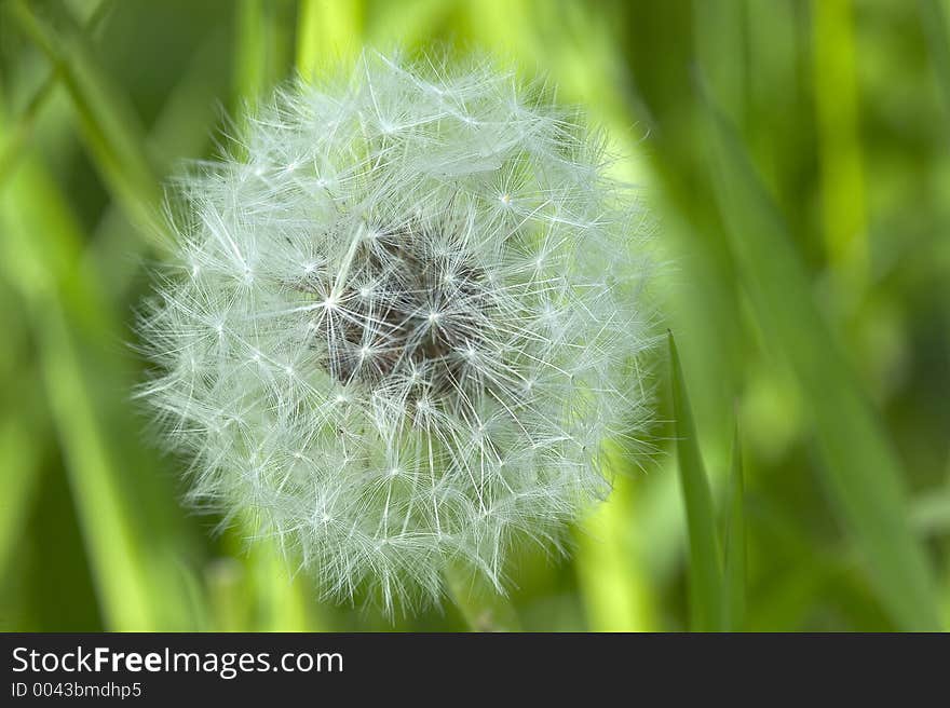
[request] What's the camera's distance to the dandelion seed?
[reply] roughly 12.0 cm
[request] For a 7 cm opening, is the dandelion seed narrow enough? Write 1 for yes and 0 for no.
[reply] 1
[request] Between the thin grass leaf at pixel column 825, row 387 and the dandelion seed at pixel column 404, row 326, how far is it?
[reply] roughly 3.9 cm
